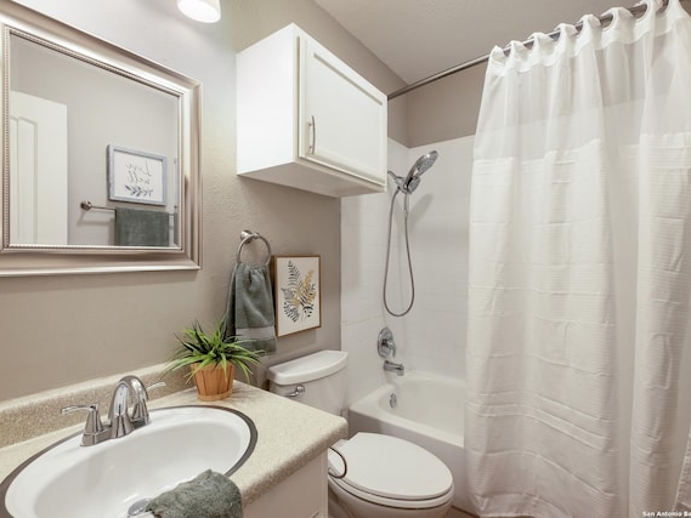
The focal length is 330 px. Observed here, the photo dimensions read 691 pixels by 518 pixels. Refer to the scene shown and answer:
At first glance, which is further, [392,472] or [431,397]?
[431,397]

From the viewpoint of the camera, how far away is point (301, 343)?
4.87 ft

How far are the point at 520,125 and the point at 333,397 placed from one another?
1.37 meters

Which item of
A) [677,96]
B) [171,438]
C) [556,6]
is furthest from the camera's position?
[556,6]

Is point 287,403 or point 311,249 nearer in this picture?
point 287,403

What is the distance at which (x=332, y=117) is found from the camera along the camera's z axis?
1172mm

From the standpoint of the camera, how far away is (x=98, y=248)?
0.90 meters

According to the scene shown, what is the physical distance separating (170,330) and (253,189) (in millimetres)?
565

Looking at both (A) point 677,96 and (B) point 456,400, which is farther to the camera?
(B) point 456,400

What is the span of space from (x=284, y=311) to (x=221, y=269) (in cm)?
32

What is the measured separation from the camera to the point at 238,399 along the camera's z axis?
1.00 m

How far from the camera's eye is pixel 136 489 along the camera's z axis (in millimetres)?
783

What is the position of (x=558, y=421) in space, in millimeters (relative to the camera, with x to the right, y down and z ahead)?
(798, 611, 1205)

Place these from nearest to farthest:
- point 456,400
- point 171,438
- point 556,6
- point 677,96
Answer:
point 171,438, point 677,96, point 556,6, point 456,400

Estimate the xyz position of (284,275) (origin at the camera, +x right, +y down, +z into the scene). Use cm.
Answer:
(-24, 7, 135)

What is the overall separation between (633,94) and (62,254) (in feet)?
5.96

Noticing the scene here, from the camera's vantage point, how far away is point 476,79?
79.9 inches

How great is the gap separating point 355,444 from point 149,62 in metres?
1.57

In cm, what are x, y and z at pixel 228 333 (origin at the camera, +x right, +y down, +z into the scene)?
(-40, 26, 115)

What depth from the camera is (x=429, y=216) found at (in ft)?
7.27

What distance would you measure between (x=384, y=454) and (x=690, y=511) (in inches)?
38.4

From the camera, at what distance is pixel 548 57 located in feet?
4.08

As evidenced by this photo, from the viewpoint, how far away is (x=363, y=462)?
1.31 m
